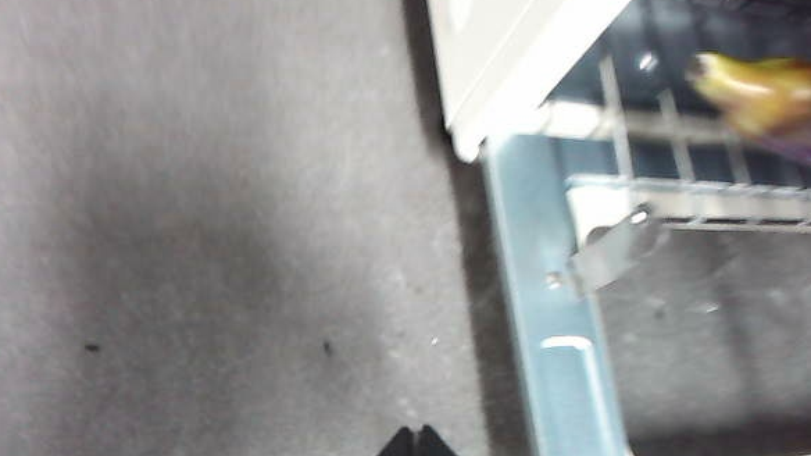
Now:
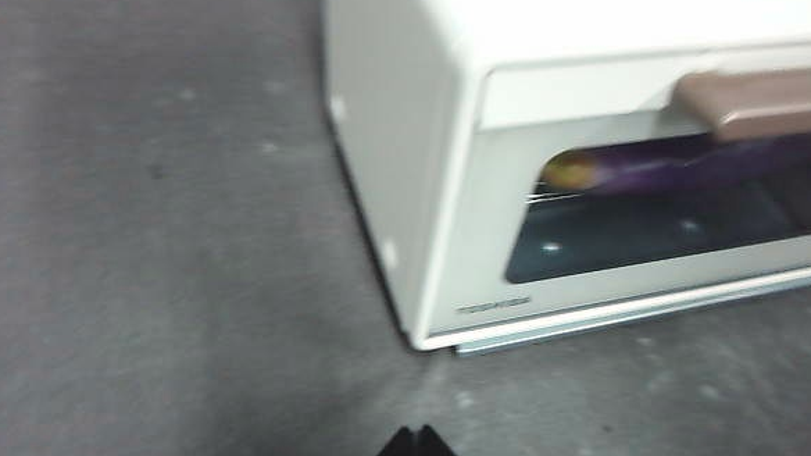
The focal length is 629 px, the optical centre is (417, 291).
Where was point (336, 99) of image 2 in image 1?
out of view
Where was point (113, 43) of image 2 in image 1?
out of view
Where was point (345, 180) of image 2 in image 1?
out of view
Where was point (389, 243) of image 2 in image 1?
out of view
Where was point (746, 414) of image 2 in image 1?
[810, 333]
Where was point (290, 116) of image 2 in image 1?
out of view
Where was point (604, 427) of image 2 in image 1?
[656, 313]
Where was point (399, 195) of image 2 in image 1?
out of view
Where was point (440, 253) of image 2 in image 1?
[581, 5]
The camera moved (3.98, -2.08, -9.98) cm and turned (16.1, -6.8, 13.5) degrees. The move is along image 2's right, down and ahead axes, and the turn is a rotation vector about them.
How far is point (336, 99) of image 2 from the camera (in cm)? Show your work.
In image 1: out of view, so can't triangulate
Depth by eye ~ 40.7 cm
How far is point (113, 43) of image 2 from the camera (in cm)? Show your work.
In image 1: out of view, so can't triangulate
Depth by eye ~ 51.8 cm
